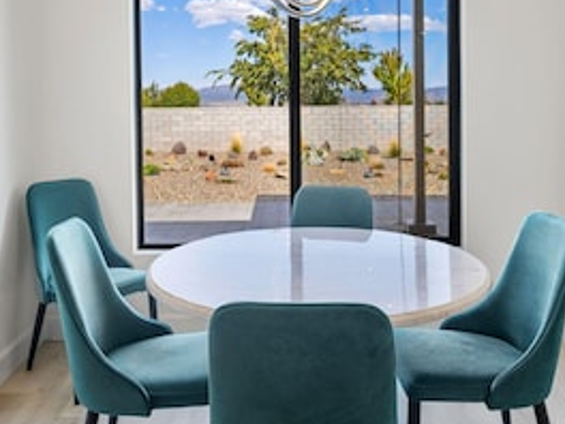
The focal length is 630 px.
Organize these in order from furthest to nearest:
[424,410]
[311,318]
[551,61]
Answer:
[551,61] > [424,410] > [311,318]

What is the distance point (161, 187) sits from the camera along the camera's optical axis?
377cm

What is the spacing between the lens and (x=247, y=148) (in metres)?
3.75

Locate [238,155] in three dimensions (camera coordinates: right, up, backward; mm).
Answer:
(-266, 354, -3764)

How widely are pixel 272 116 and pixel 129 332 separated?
1845 millimetres

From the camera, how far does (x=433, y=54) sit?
12.0 feet

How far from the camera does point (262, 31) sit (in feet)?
11.8

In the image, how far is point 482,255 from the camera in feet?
11.9

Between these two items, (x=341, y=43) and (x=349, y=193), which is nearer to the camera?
(x=349, y=193)

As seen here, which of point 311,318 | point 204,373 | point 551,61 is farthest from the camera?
point 551,61

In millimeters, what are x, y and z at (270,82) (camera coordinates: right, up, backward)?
(-72, 781, -3672)

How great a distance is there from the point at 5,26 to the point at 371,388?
8.31ft

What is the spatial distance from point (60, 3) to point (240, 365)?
2727mm

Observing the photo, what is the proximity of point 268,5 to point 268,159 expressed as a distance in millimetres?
921

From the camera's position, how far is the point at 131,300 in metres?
3.56

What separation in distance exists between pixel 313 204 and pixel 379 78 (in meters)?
1.15

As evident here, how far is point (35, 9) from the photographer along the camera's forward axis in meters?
3.27

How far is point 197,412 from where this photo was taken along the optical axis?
9.31 ft

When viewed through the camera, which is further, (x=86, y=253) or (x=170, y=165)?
(x=170, y=165)

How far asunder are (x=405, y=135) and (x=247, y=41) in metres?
1.10

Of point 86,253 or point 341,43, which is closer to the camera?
point 86,253

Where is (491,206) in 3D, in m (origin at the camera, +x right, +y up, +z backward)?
(1.17, 0.05, -3.57)

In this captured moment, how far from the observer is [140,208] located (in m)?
3.72
